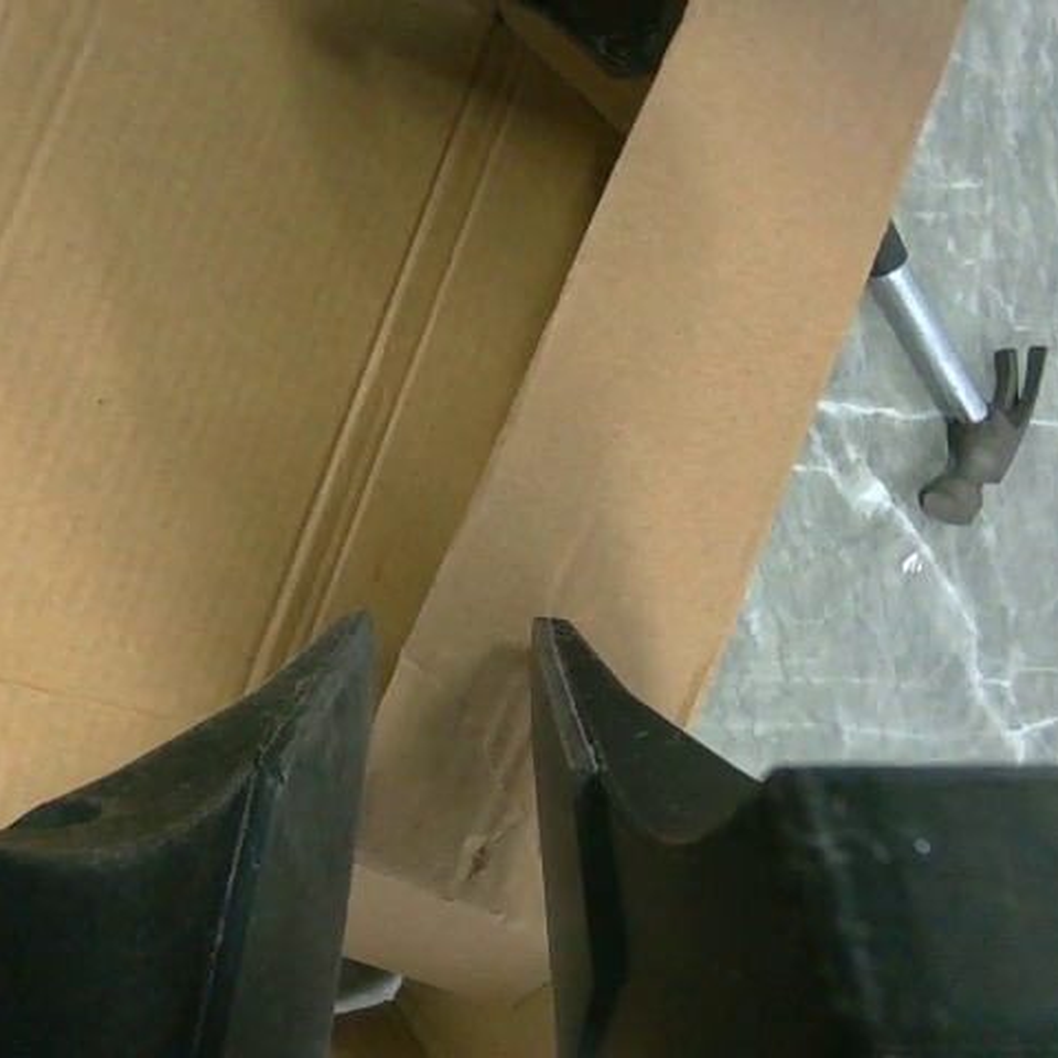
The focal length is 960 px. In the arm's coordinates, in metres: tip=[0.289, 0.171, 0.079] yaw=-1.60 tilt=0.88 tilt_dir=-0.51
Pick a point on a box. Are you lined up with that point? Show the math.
Box: at (124, 329)
Where the gripper would land if lowered straight down: (452, 644)
Offset right in the picture ~ -0.035 m
Offset up in the picture ~ 0.053 m
Picture right, in the arm's axes = (cos(yaw), sin(yaw)) = (cos(-1.60), sin(-1.60)) = (-0.029, -1.000)
Picture up, in the arm's axes = (-sin(yaw), cos(yaw)) = (1.000, -0.029)
Move = offset right * picture right + offset up * picture up = -0.035 * (-0.029, -1.000) + 0.053 * (1.000, -0.029) = (0.054, 0.033) m
Target = tip + move = (0.289, 0.171) + (0.054, 0.033) = (0.343, 0.204) m
Distance to move = sqrt(0.054**2 + 0.033**2) = 0.063 m
Lined up (within 0.02 m)? 0.063 >= 0.02, so no
